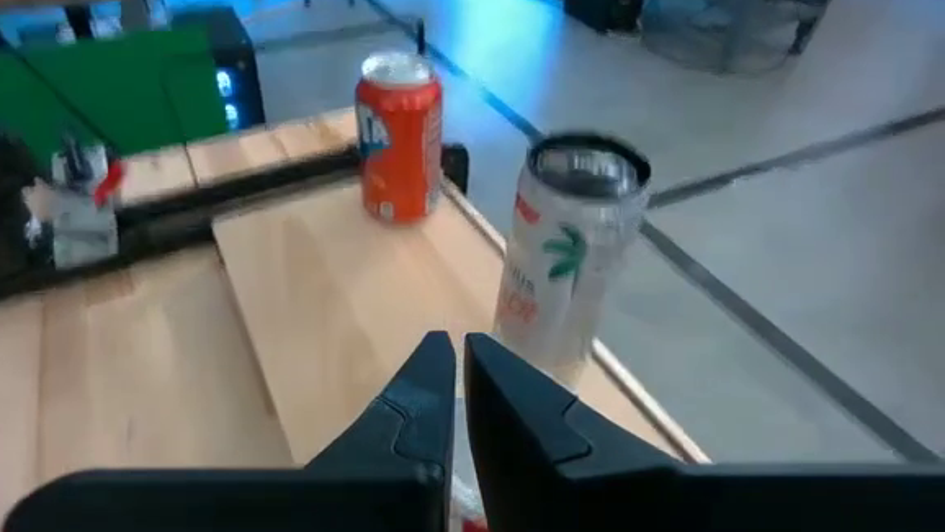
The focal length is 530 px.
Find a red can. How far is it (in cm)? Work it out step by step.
Position in the image: (398, 87)
Endpoints: (398, 51), (398, 221)
Span in pixels = 221 - 51 = 170 px
True span ≈ 12.9 cm
Depth = focal length × true span / span in pixels = 530 × 12.9 / 170 = 40.2 cm
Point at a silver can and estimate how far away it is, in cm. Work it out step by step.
Position in the image: (582, 174)
Endpoints: (512, 234), (615, 268)
Span in pixels = √((615 - 512)² + (268 - 234)²) = 108 px
True span ≈ 4.8 cm
Depth = focal length × true span / span in pixels = 530 × 4.8 / 108 = 23.6 cm
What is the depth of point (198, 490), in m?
0.034
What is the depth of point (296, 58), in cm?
285.3
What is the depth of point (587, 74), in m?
2.677
